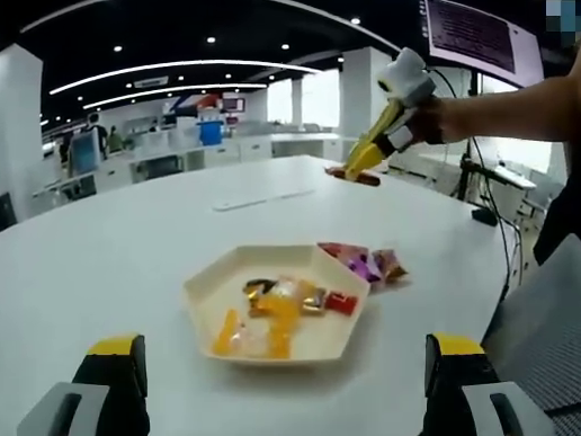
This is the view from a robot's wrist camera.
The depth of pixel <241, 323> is 0.226 metres.
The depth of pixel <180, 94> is 5.928 metres.
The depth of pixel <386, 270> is 0.318 metres.
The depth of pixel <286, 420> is 0.144 metres.
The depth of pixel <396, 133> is 0.284 metres.
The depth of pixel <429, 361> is 0.081 metres.
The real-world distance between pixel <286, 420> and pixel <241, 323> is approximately 0.112 metres.
